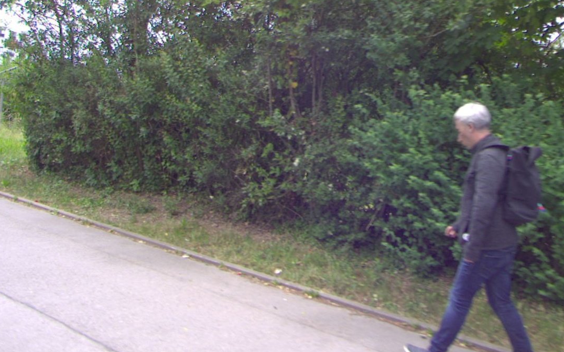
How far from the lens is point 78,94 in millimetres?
8556

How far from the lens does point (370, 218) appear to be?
19.1 ft

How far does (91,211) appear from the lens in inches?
297

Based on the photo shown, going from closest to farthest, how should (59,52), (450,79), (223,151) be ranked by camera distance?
(450,79) < (223,151) < (59,52)

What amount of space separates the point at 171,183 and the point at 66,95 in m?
2.34

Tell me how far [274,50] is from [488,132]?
3.51 meters

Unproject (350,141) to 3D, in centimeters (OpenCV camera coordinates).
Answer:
(82, -39, 605)

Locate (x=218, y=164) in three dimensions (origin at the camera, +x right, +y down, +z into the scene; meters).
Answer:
(-0.86, -0.16, 7.20)

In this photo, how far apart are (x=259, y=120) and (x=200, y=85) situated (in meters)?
0.95

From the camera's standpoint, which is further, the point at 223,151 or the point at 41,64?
the point at 41,64

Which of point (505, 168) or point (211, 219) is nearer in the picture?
point (505, 168)

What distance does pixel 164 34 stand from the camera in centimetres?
904

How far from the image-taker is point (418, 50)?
5.41 m

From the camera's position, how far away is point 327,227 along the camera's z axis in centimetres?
623

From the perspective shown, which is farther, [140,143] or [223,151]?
[140,143]

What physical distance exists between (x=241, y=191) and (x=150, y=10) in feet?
11.6

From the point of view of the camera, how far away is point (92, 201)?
26.0ft

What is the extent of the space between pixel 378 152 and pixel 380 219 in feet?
3.63

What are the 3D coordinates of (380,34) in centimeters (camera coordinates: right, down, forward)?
(122, -169, 625)

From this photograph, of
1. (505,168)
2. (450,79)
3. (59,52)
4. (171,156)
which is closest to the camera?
(505,168)

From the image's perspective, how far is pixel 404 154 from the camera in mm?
5278

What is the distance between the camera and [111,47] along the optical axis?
9.55m

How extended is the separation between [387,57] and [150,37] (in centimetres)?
469
